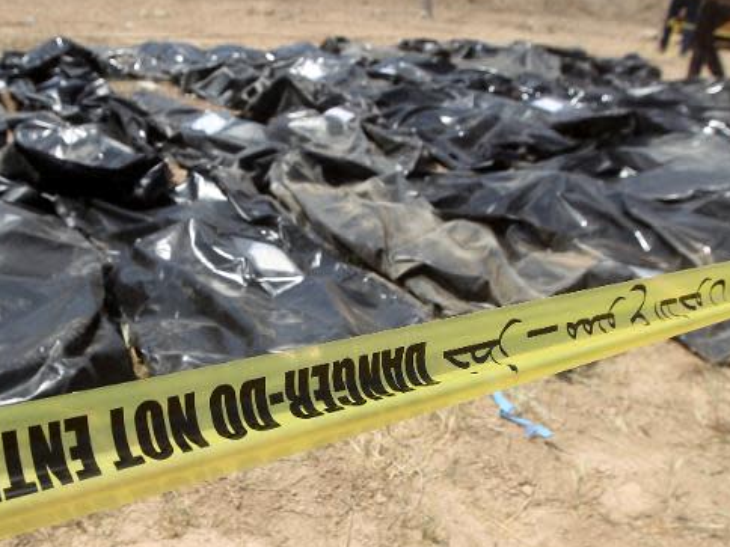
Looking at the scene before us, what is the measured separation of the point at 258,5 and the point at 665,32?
27.7 ft

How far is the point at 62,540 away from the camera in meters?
1.94

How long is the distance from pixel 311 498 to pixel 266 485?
158 millimetres

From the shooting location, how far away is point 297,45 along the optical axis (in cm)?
765

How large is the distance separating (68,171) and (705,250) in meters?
3.40

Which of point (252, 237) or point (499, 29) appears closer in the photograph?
point (252, 237)

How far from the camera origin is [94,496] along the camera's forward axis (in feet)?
3.63

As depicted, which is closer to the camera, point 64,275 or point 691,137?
point 64,275

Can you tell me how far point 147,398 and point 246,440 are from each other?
8.1 inches

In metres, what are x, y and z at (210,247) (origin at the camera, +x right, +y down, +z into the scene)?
(-0.73, -0.12, 3.12)

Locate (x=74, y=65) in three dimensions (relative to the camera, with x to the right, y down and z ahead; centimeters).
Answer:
(-284, -204, 626)

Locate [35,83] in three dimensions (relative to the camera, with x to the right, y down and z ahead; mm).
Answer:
(-3063, -1766, 5916)

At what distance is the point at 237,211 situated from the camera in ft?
11.8

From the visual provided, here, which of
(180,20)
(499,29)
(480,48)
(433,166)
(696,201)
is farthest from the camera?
(499,29)

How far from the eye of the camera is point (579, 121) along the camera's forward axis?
553cm

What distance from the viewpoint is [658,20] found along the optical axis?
17.6 metres

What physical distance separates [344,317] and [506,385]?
4.14ft

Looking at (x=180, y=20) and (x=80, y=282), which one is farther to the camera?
(x=180, y=20)

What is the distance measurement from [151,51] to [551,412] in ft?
21.2

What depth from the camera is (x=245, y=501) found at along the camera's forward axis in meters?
2.17

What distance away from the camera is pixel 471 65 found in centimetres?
811

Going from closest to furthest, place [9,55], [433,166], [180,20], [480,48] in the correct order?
[433,166] < [9,55] < [480,48] < [180,20]

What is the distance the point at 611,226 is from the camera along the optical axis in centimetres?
393
